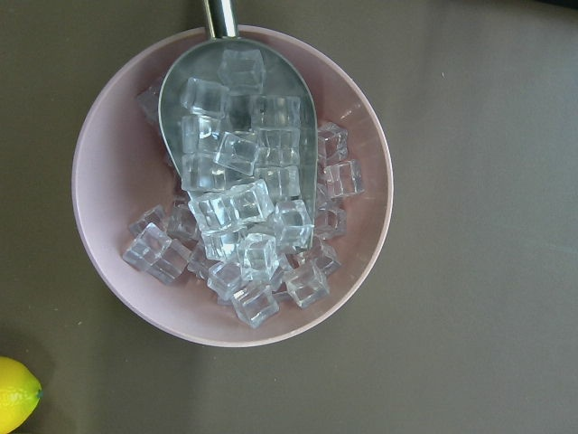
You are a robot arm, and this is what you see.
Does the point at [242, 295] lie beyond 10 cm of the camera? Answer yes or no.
Yes.
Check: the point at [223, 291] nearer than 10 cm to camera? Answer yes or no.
No.
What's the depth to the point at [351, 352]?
The camera is 37.0 cm from the point at [351, 352].
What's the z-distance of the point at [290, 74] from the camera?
I'd say 26.0 cm.
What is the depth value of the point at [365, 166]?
Its depth is about 29.2 cm.
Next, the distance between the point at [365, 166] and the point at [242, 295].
Somewhere around 12.3 cm.
